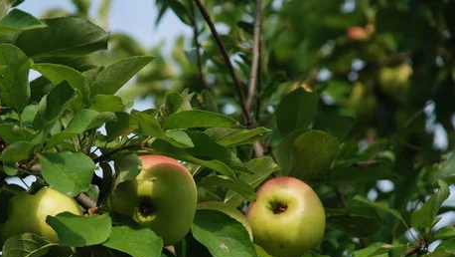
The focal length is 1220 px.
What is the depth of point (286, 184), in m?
1.195
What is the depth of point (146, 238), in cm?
94.1
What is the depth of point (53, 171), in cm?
90.6
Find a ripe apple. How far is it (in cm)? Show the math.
Pixel: (159, 198)
Edges: (135, 177), (190, 224)
Size in pixels = sqrt((190 - 135)^2 + (224 - 177)^2) = 72 px
True size ≈ 5.8 cm
Distance from the camera = focal length * true size / size in pixels = 1220 * 5.8 / 72 = 98.3 cm
